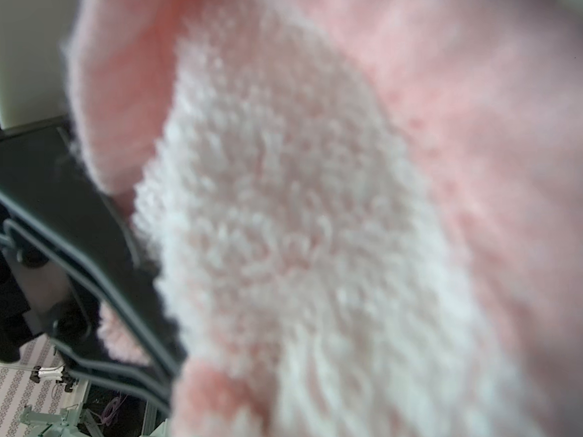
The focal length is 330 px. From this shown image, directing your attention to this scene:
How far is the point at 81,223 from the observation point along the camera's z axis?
0.220ft

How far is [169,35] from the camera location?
50 millimetres

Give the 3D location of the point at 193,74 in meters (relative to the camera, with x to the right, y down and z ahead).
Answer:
(-0.015, -0.021, 0.050)

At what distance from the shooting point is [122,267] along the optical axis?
61 mm

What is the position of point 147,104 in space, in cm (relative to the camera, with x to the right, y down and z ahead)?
(-2.4, -1.8, 5.5)

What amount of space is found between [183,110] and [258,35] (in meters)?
0.016

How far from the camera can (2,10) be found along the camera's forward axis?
0.253 feet

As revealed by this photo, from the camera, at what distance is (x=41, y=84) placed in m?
0.092

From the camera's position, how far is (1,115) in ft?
0.311

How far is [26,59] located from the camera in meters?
0.086

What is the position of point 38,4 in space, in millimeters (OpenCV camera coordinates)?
(-63, -50, 78)

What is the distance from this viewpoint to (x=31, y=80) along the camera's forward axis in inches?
3.54

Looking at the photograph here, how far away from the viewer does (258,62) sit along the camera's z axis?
0.160 feet
